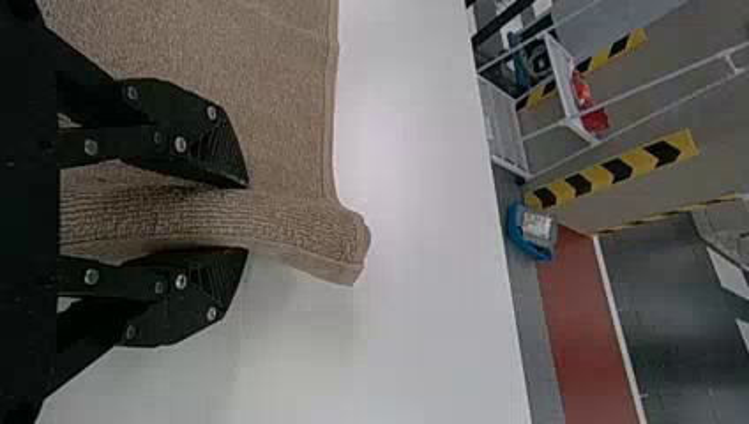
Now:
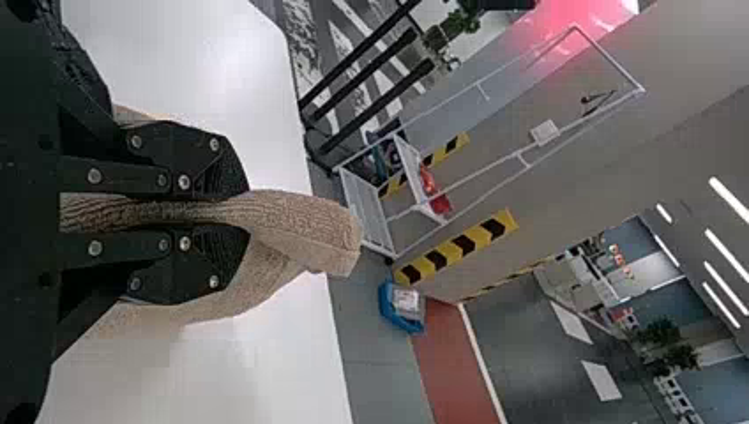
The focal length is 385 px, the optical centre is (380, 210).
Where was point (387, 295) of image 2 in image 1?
[516, 218]
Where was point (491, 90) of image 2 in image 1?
out of view
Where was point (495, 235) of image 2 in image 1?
[662, 162]
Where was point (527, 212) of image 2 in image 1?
[718, 135]
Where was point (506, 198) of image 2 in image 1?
[689, 117]
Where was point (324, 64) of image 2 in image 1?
out of view
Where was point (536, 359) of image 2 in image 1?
[677, 307]
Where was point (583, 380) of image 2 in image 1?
[735, 340]
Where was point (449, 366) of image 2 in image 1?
[575, 299]
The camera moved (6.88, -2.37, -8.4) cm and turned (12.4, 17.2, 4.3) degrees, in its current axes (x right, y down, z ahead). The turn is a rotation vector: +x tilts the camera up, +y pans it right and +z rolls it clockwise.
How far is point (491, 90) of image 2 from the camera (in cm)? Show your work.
Same point in image 1: out of view, so can't triangulate
Depth by eye ≈ 236.8 cm
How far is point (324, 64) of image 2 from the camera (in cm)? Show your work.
Same point in image 1: out of view, so can't triangulate
Depth by eye ≈ 356.0 cm
